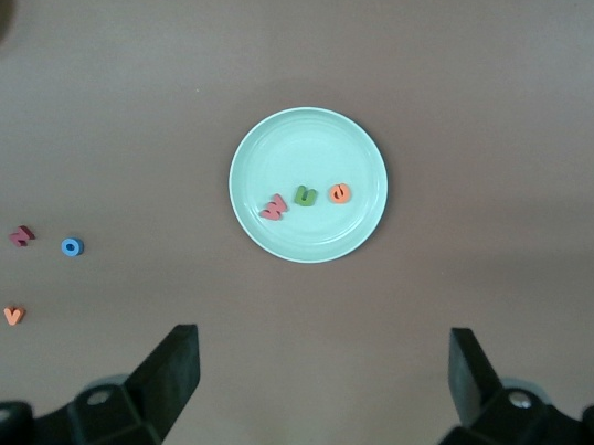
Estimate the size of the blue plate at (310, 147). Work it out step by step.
Physical size ≈ 19.8 cm
Edge pixels: (230, 184), (386, 184)
Size in pixels = 386 - 230 = 156 px
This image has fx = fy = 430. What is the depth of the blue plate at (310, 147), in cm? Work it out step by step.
Depth = focal length × physical size / size in pixels = 430 × 19.8 / 156 = 54.6 cm
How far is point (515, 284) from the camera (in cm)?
57.5
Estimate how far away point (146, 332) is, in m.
0.604
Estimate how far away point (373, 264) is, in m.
0.576
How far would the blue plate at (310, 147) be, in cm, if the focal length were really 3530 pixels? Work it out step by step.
Depth = focal length × physical size / size in pixels = 3530 × 19.8 / 156 = 448.0 cm
